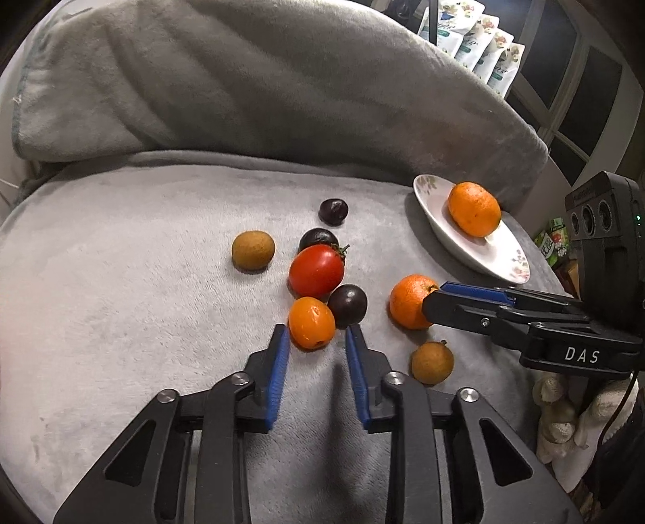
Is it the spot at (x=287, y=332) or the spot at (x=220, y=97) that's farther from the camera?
spot at (x=220, y=97)
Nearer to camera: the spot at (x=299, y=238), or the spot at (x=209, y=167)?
spot at (x=299, y=238)
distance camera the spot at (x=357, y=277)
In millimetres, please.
176
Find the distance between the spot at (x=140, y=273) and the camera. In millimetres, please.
126
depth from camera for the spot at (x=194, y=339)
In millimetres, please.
115
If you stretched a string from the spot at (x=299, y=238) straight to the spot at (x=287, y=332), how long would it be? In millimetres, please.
87
